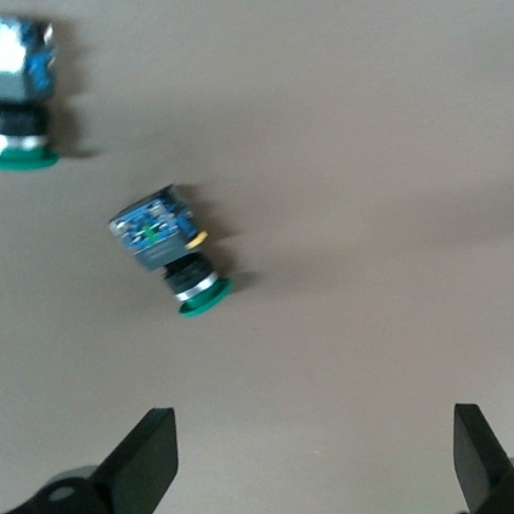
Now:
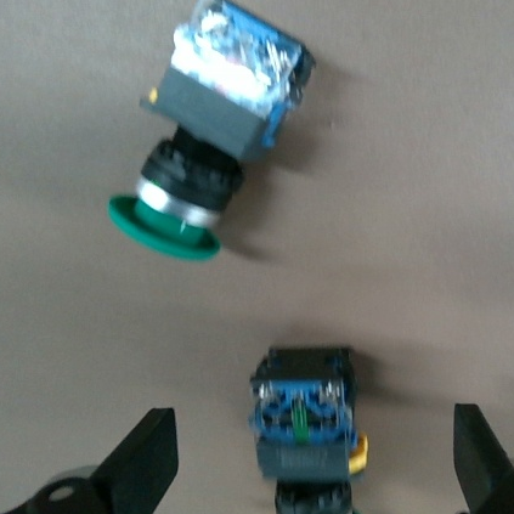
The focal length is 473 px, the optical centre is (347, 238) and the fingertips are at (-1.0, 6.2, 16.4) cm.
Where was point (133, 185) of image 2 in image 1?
out of view
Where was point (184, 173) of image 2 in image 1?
[2, 119]
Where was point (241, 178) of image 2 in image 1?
[46, 111]
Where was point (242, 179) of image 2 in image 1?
[48, 111]
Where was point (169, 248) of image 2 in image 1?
[23, 165]
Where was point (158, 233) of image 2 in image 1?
[13, 160]
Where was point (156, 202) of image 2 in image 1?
[1, 144]
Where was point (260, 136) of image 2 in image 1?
[30, 83]
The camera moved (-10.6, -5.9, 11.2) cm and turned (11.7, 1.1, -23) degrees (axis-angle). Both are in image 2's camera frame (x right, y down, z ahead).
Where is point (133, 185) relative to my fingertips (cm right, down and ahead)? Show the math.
In image 1: out of view, so can't triangulate
Estimated depth ≈ 17.6 cm
Right of the camera = (x - centre x) * depth / focal length = (133 - 347) * 17.6 / 473 = -8.0 cm
Down from the camera = (y - centre y) * depth / focal length = (185 - 238) * 17.6 / 473 = -2.0 cm
From the fingertips = (right, down, depth) - fingertips = (-8.0, -2.0, 17.6) - (-1.0, 6.2, 16.4) = (-7.0, -8.2, 1.2) cm
Would closing now pinch that exact spot? no
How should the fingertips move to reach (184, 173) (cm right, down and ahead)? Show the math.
In image 1: (2, 119)
Lens distortion: small
Without the rotation = (2, 119) rotated by (-11.7, -1.1, 23) degrees = (61, 94)
Parallax in x = 61 - 184 = -123 px
Pixels from centre = 61 - 347 = -286 px
Depth = (focal length * move right - pixels from centre * move ahead) / parallax = (473 * (-10.6) - (-286) * 11.2) / (-123) = (-5013.8 - (-3203.2)) / (-123) = -1810.6 / (-123) = 14.7 cm
Right of the camera = (x - centre x) * depth / focal length = (184 - 347) * 14.7 / 473 = -5.1 cm
Down from the camera = (y - centre y) * depth / focal length = (173 - 238) * 14.7 / 473 = -2.0 cm
From the fingertips = (right, down, depth) - fingertips = (-5.1, -2.0, 14.7) - (-1.0, 6.2, 16.4) = (-4.1, -8.2, -1.7) cm
Would closing now pinch that exact spot? no
